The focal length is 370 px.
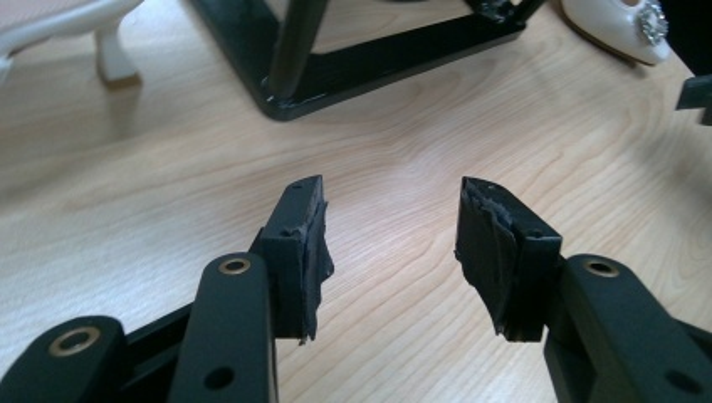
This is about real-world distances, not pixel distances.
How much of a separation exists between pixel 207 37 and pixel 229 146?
7.2 centimetres

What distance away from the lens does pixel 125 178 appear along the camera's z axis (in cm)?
16.1

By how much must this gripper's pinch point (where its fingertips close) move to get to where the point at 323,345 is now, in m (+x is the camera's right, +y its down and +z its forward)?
(-0.025, 0.063, 0.052)

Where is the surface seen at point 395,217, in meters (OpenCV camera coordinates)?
(0.022, 0.009, 0.206)

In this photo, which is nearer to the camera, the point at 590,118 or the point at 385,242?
the point at 385,242

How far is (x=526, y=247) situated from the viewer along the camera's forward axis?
0.239ft

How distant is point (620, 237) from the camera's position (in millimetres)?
274

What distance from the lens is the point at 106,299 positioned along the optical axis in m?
0.141

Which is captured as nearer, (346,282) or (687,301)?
(346,282)

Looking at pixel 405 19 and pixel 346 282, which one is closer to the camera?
pixel 346 282

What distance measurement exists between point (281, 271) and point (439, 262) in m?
0.143

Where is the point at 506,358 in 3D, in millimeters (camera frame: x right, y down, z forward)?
(81, 85, 196)

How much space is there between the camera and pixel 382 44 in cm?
24.5

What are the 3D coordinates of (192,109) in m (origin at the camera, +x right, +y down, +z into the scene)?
(-0.084, -0.047, 0.186)

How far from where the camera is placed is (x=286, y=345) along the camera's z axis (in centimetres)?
15.8

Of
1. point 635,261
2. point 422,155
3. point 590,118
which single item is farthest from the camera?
point 590,118

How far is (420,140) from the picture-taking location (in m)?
0.237

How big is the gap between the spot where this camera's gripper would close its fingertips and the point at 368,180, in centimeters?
9.8

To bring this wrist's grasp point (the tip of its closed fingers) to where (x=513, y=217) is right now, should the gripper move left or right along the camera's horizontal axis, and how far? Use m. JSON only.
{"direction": "right", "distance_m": 0.025}

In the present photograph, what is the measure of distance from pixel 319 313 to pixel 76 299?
0.316ft

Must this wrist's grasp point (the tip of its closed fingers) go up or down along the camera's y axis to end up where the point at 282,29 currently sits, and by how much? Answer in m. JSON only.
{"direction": "up", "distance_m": 0.077}

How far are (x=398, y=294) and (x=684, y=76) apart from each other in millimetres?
504

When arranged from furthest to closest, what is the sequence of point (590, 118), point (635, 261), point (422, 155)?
point (590, 118) → point (635, 261) → point (422, 155)

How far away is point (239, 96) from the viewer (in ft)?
0.654

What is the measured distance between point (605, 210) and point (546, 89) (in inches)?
4.51

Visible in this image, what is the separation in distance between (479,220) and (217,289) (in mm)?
62

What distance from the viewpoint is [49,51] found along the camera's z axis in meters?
0.171
